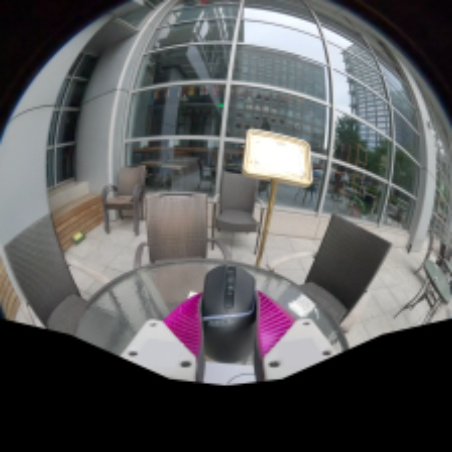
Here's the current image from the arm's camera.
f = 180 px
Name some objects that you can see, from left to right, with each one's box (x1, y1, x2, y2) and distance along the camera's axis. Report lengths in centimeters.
yellow box: [73, 232, 85, 244], 190.7 cm
brown wicker chair: [103, 165, 145, 234], 257.6 cm
brown wicker chair: [135, 192, 230, 268], 132.9 cm
brown wicker chair: [212, 172, 264, 254], 247.9 cm
gold sign stand: [242, 129, 313, 266], 96.7 cm
brown wicker chair: [268, 214, 391, 333], 92.7 cm
green tree: [335, 117, 367, 153], 220.2 cm

